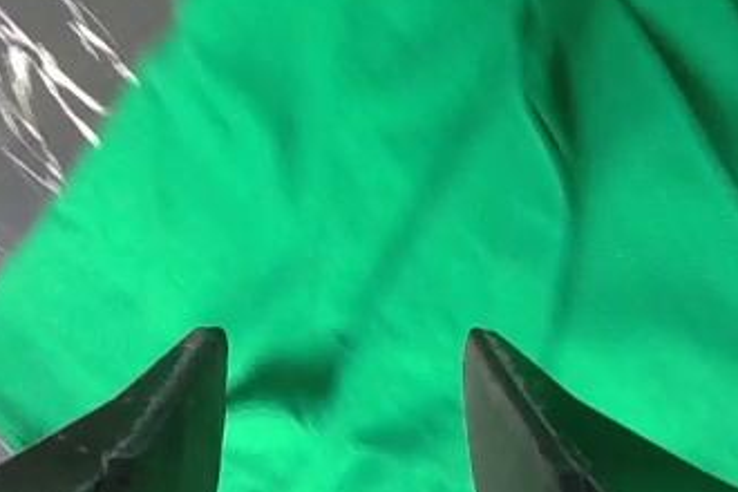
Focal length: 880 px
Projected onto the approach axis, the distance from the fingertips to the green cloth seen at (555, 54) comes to 7cm.
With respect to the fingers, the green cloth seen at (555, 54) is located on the right.
